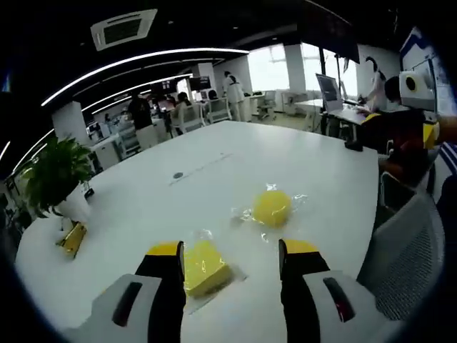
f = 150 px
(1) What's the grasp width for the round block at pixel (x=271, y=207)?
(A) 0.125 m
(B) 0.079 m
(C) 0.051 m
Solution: B
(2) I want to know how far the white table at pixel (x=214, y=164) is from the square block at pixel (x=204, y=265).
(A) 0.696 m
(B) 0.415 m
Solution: B
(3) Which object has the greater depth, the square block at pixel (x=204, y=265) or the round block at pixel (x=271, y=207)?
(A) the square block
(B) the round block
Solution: B
